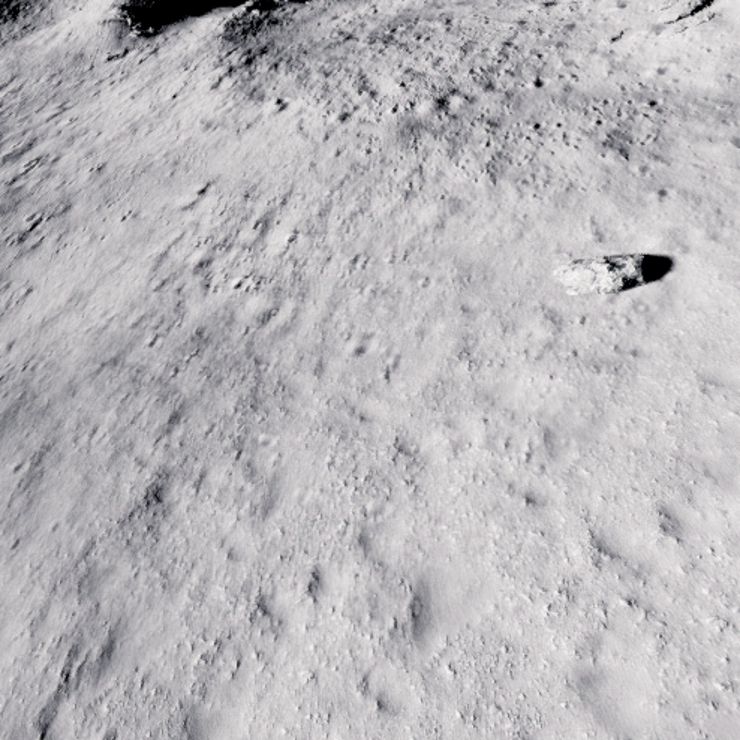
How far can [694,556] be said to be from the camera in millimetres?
7216

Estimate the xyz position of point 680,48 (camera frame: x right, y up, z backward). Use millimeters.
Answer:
(11117, 11457, -18955)

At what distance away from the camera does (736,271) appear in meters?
11.3

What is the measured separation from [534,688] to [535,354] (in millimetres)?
6877

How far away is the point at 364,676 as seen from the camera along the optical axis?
713 centimetres

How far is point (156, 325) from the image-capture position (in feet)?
51.7

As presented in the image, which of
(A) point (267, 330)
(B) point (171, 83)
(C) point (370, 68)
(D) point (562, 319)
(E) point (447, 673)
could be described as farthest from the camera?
(B) point (171, 83)

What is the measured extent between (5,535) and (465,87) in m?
23.7

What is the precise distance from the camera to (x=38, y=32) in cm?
5414

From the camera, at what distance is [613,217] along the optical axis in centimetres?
1396

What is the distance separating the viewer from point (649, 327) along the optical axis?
1091 cm

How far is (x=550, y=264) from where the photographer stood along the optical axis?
525 inches

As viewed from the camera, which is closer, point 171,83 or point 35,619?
point 35,619

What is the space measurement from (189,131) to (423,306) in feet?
67.7

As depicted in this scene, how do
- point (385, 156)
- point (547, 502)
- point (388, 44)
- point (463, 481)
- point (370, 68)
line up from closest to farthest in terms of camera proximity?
1. point (547, 502)
2. point (463, 481)
3. point (385, 156)
4. point (370, 68)
5. point (388, 44)

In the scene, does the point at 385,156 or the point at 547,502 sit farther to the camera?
the point at 385,156

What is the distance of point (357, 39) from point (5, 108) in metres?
28.0

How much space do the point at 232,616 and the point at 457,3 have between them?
1541 inches

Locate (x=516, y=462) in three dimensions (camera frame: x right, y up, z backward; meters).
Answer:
(2.78, -1.80, -9.26)

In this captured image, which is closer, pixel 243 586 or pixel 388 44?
pixel 243 586

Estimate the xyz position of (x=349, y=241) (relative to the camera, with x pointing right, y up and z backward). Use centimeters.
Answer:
(-73, 425, -1656)

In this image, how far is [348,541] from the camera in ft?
29.5

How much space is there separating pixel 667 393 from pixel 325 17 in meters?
42.3
